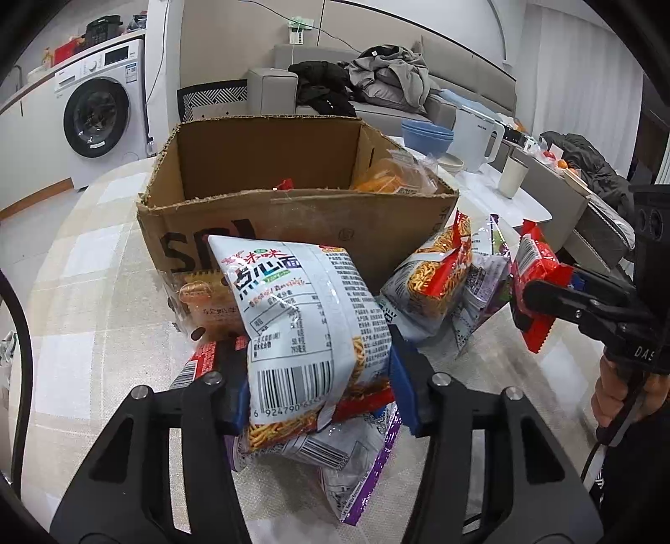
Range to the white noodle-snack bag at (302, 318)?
approximately 9.0 cm
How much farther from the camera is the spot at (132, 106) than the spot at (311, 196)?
approximately 109.9 cm
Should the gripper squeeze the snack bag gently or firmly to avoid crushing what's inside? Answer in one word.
Gently
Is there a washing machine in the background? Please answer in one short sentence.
Yes, there is a white washing machine at the back left.
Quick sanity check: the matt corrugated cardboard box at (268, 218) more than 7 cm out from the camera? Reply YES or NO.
YES
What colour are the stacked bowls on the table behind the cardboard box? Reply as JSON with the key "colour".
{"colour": "blue"}
